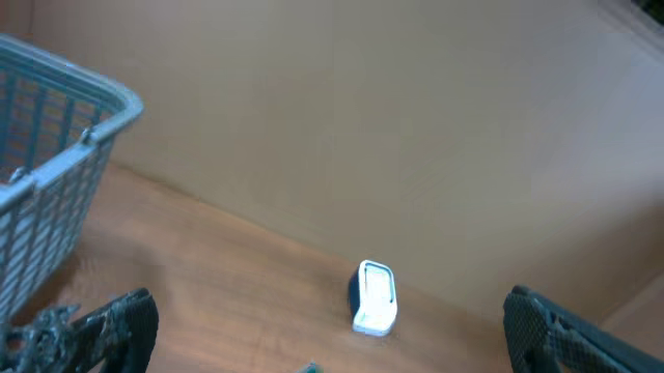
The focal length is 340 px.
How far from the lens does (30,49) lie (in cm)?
44.8

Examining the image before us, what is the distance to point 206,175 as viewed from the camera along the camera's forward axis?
30.55 inches

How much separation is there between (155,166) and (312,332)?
506mm

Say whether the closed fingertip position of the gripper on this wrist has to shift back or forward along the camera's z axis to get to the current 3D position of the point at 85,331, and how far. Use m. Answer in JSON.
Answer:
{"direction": "back", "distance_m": 0.023}

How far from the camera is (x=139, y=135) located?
2.408ft

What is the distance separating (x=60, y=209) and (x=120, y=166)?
0.44 metres

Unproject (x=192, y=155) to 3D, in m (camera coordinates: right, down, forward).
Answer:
(-0.314, -0.071, 0.754)

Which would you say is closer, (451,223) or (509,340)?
(509,340)

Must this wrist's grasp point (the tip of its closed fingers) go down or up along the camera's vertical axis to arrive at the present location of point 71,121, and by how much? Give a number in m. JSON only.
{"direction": "up", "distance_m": 0.133}

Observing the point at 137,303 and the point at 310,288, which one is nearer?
the point at 137,303

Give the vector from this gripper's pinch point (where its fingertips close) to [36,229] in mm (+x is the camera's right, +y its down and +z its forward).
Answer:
(-300, 9, 244)

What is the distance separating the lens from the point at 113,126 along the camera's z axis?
38.6 cm

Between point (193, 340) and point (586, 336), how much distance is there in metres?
0.55

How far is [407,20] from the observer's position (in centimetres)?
63.2

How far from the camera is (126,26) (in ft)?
2.09

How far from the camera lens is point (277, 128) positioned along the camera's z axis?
2.386ft

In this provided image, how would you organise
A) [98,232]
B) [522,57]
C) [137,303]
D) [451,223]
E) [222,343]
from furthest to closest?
1. [451,223]
2. [522,57]
3. [98,232]
4. [222,343]
5. [137,303]

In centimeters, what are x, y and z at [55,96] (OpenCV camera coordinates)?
(-39.8, -13.0, 47.9)

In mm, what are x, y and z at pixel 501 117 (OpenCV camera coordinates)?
(360, -149, 714)

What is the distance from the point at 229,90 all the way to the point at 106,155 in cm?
31.5

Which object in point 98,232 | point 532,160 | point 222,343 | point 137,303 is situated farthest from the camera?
point 532,160

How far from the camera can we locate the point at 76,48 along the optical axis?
65.6cm

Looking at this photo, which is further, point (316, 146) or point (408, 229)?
point (408, 229)

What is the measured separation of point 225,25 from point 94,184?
1.241 feet

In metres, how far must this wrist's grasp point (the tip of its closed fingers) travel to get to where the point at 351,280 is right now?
0.69

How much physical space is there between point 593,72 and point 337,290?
2.306 feet

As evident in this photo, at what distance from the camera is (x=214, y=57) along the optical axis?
26.10 inches
